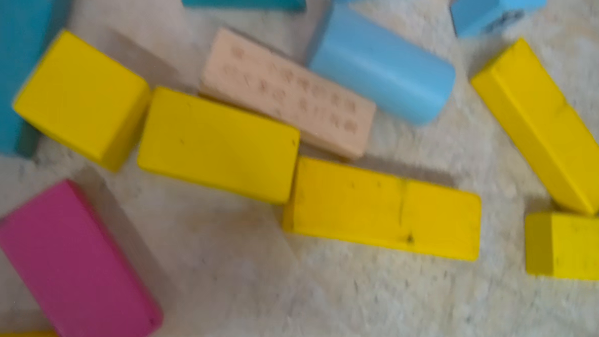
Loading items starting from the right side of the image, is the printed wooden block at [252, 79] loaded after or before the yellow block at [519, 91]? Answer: after
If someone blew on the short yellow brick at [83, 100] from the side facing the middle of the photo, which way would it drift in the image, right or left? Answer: left
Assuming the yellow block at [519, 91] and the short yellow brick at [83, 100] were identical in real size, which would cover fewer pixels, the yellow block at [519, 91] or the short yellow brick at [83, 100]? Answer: the yellow block
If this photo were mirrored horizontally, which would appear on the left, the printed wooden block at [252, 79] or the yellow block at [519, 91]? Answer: the yellow block
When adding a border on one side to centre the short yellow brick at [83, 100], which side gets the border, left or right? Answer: left
